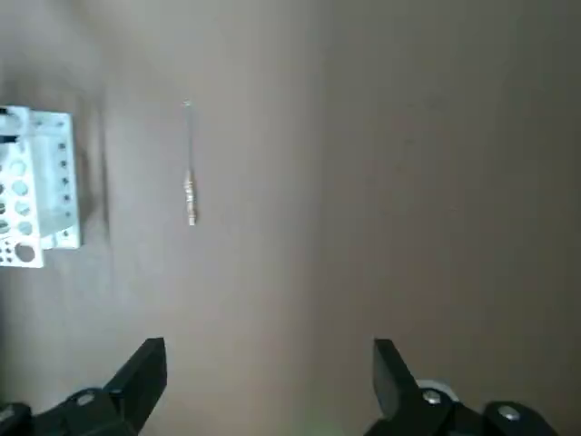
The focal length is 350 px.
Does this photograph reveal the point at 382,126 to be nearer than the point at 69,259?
Yes

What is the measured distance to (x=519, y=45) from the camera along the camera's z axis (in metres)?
0.519

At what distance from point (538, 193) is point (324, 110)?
0.374 m

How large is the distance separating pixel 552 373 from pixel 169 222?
28.99 inches

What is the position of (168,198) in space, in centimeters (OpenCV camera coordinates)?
(-20.3, -3.5, 57.7)

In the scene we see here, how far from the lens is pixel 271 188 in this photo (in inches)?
22.50

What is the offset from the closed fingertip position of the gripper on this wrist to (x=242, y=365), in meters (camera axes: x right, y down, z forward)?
(-0.081, 0.213, 0.488)

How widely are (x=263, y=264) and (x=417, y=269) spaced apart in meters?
0.262

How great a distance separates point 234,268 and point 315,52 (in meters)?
0.368

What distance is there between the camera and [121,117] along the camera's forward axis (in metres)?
0.550

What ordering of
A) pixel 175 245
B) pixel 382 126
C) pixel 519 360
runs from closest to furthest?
pixel 382 126 → pixel 175 245 → pixel 519 360

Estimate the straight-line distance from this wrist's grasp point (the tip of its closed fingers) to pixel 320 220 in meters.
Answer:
0.433

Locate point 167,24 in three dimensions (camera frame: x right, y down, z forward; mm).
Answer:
(-185, -291, 519)

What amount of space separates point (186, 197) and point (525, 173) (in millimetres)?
549

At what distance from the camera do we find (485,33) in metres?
0.516

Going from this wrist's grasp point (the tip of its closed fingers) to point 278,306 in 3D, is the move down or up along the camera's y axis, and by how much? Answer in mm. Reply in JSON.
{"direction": "down", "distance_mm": 98}

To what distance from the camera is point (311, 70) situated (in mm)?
531

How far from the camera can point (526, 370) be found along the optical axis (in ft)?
2.089

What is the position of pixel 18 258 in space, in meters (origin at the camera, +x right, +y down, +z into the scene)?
(-0.396, 0.056, 0.505)

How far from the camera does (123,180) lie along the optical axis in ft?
1.874

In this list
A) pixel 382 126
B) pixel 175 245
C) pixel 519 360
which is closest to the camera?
pixel 382 126

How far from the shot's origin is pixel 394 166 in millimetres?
561

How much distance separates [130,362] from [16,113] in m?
0.502

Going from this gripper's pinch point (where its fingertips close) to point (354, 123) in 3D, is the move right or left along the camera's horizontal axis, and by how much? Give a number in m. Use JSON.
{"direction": "right", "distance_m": 0.106}

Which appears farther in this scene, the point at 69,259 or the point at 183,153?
the point at 69,259

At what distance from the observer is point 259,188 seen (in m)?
0.572
